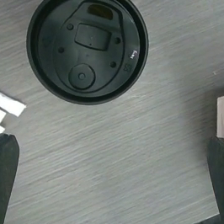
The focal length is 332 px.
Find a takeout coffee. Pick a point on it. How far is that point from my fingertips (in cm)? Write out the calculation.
Where the fingertips would meet: pixel (112, 141), depth ~ 14.9 cm
Takeout coffee: pixel (87, 43), depth ~ 23.3 cm
Ahead = object depth - fingertip depth = 23.3 - 14.9 = 8.4 cm
Right of the fingertips ~ -1.9 cm
Down from the fingertips ~ -5.9 cm
Straight-line distance = sqrt(ahead**2 + right**2 + down**2) = sqrt(8.4**2 + (-1.9)**2 + (-5.9)**2) = 10.4 cm
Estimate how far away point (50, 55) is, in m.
0.23
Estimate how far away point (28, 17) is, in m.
0.32
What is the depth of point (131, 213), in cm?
39.1
